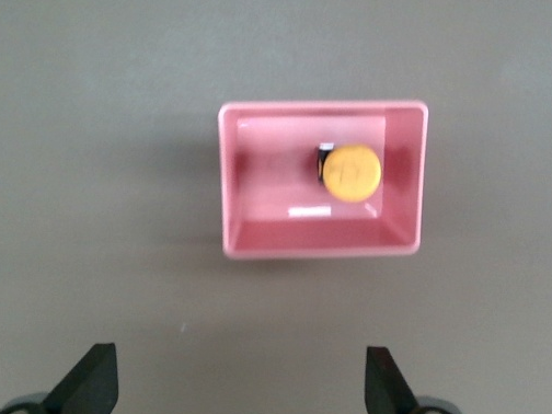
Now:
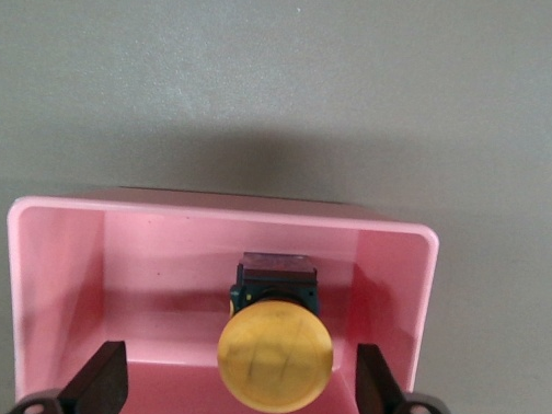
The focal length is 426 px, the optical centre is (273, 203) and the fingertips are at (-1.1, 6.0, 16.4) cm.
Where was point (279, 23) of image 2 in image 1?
[329, 8]
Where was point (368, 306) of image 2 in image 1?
[394, 164]
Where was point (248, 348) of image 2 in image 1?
[339, 166]
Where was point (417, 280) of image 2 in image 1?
[419, 135]
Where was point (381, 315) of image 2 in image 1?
[402, 164]
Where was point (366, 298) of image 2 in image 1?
[393, 161]
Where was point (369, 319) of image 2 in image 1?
[395, 172]
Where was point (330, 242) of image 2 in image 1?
[368, 132]
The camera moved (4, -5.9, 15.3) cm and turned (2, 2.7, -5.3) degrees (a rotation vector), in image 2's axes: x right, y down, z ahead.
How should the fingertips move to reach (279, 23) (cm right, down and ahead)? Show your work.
Same point in image 1: (329, 8)
Lens distortion: small
Without the rotation = (329, 8) rotated by (-2, -2.7, 5.3) degrees = (325, 32)
Shift in x = 325 - 279 = 46 px
Pixels from centre = 325 - 273 = 52 px
Depth = (focal length * move right - pixels from centre * move ahead) / shift = (426 * 4 - 52 * 15.3) / 46 = (1704 - 795.6) / 46 = 908.4 / 46 = 19.7 cm
Right of the camera = (x - centre x) * depth / focal length = (279 - 273) * 19.7 / 426 = 0.3 cm
Down from the camera = (y - centre y) * depth / focal length = (23 - 203) * 19.7 / 426 = -8.3 cm
From the fingertips = (right, down, depth) - fingertips = (0.3, -8.3, 19.7) - (-1.1, 6.0, 16.4) = (1.4, -14.3, 3.3) cm
Between the fingers? no
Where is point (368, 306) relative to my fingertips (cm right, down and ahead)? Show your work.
Same point in image 1: (394, 164)
Lens distortion: small
Without the rotation = (394, 164) rotated by (-2, -2.7, 5.3) degrees = (375, 190)
Shift in y = 190 - 306 = -116 px
Pixels from centre = 190 - 203 = -13 px
Depth = (focal length * move down - pixels from centre * move ahead) / shift = (426 * (-5.9) - (-13) * 15.3) / (-116) = (-2513.4 - (-198.9)) / (-116) = -2314.5 / (-116) = 20.0 cm
Right of the camera = (x - centre x) * depth / focal length = (368 - 273) * 20.0 / 426 = 4.5 cm
Down from the camera = (y - centre y) * depth / focal length = (306 - 203) * 20.0 / 426 = 4.8 cm
From the fingertips = (right, down, depth) - fingertips = (4.5, 4.8, 20.0) - (-1.1, 6.0, 16.4) = (5.6, -1.2, 3.6) cm
Between the fingers? no
